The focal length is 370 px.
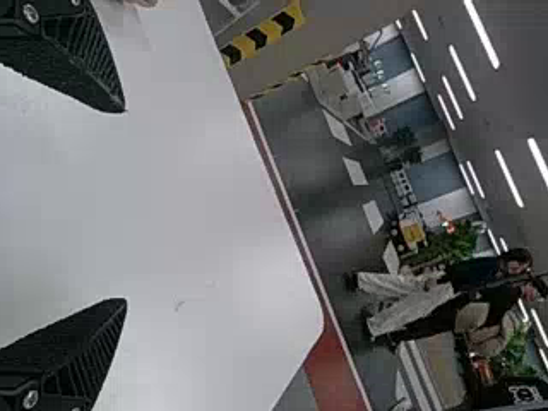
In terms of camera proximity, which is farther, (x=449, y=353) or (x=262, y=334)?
(x=449, y=353)

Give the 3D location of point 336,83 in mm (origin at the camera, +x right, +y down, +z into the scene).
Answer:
(1197, -2347, 7104)

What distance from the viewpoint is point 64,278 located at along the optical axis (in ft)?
0.821

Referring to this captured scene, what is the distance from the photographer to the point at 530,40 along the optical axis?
4.178 m

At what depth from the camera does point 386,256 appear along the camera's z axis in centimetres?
676.3

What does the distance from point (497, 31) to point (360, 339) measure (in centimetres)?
452.0

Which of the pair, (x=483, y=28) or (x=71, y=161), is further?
(x=483, y=28)

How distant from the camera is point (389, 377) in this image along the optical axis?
3.922m

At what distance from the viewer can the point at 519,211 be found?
26.568 feet

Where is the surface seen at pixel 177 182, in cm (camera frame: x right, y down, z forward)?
(-10.4, -2.5, 39.9)

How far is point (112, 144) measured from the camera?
335 millimetres

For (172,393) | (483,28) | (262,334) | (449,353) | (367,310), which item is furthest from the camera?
(449,353)

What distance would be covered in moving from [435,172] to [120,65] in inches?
603.49

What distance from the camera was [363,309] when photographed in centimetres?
414.7

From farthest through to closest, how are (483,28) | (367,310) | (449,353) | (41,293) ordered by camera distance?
(449,353) → (483,28) → (367,310) → (41,293)

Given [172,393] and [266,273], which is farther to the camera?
[266,273]

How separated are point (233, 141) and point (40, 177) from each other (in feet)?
1.059

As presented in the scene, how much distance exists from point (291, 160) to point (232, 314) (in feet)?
11.621

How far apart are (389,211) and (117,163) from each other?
399.94 inches

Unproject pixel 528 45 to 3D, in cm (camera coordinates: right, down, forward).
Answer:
(294.4, -185.5, 426.4)

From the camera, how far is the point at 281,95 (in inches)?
177.24

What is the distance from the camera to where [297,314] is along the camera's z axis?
0.523 m

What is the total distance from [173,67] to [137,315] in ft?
1.081
